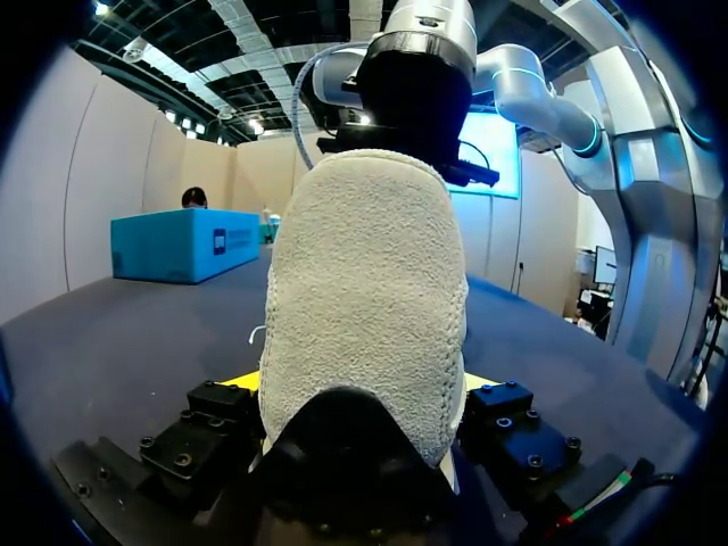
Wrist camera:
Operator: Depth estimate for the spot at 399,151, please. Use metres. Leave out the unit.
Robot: 0.147
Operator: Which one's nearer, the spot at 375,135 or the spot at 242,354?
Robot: spot at 375,135
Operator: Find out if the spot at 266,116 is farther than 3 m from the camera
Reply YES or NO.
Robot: YES
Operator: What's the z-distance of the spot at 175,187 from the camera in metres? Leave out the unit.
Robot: 1.694
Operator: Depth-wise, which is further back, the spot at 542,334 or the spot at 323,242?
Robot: spot at 542,334
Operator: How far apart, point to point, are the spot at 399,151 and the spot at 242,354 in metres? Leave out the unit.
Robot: 0.202
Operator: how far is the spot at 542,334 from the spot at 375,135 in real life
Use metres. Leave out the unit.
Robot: 0.297
